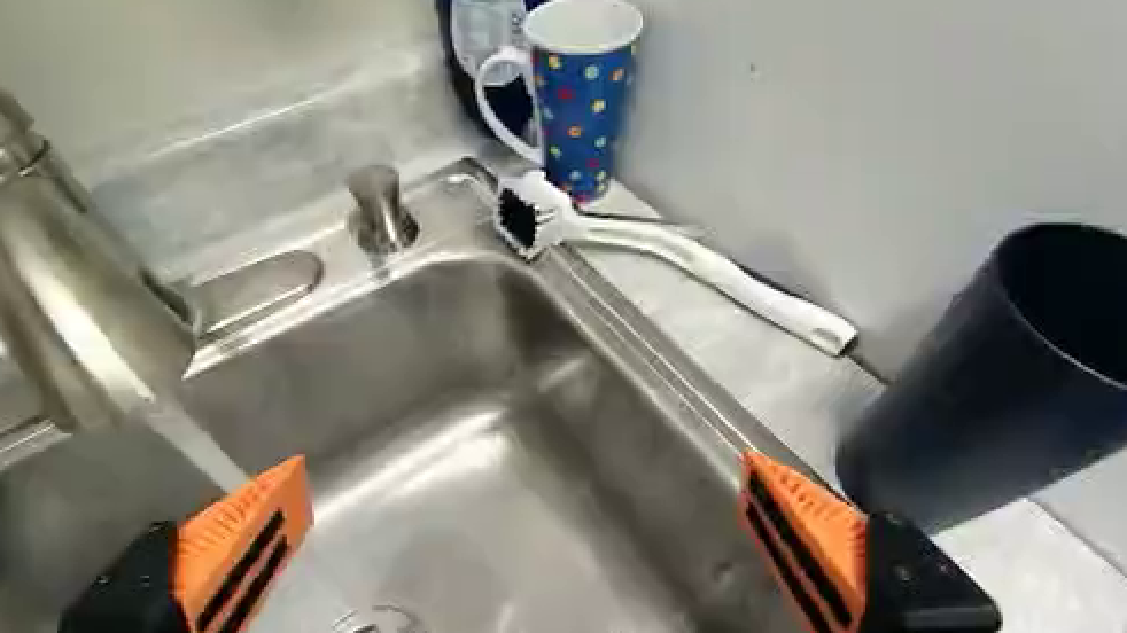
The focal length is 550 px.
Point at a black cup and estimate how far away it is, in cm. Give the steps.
Pixel: (1082, 340)
Edges: (975, 275), (1073, 470)
Apparent size = √((1073 − 975)² + (470 − 275)²) = 218 px
True size ≈ 9.2 cm
Distance from the camera = focal length × true size ÷ apparent size = 550 × 9.2 ÷ 218 = 23.2 cm
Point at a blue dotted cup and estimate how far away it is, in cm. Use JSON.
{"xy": [577, 65], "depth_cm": 38.7}
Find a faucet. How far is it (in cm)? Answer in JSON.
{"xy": [102, 340], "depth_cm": 18.6}
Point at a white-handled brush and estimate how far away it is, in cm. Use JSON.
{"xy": [535, 216], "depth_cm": 42.1}
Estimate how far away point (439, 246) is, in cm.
47.8
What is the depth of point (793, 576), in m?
0.147
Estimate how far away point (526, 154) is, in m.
0.479
